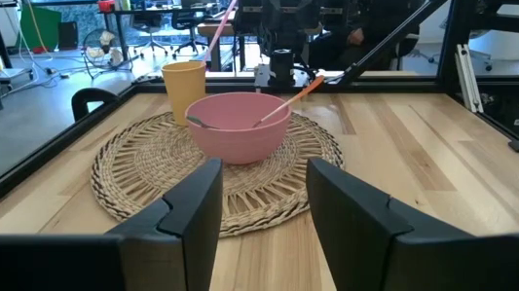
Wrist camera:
jaw tips to the bowl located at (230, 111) forward along the approach axis:
39.6 centimetres.
jaw tips to the yellow cup forward along the approach axis:
42.9 centimetres.
side shift to align with the yellow cup:
10.5 centimetres left.
